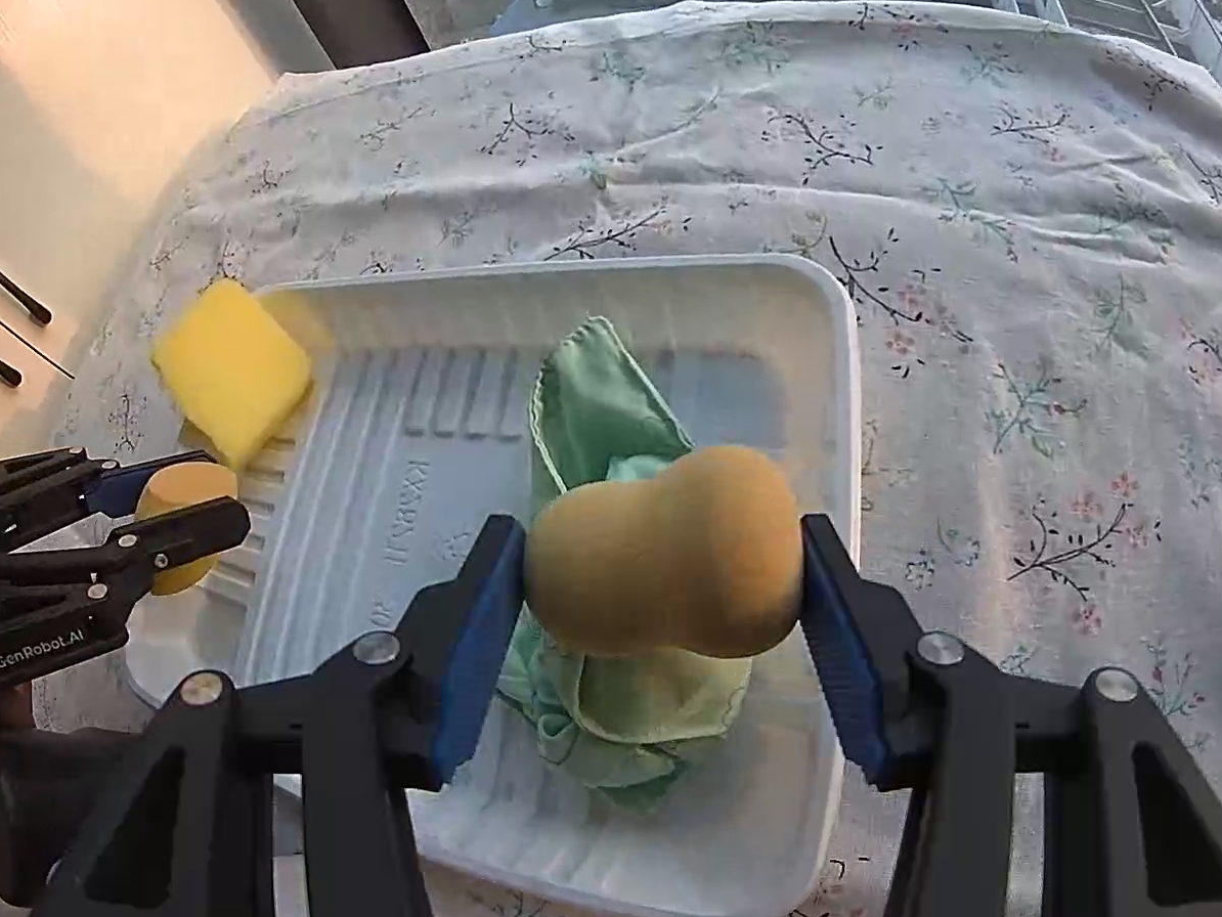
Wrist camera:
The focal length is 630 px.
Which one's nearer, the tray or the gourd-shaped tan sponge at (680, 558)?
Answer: The gourd-shaped tan sponge.
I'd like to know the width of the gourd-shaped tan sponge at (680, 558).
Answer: Roughly 1.2 inches.
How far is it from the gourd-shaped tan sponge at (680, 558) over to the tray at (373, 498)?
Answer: Roughly 6.5 inches.
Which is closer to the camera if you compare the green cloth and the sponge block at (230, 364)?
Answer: The green cloth.
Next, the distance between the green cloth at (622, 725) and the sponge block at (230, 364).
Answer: Roughly 8.5 inches.
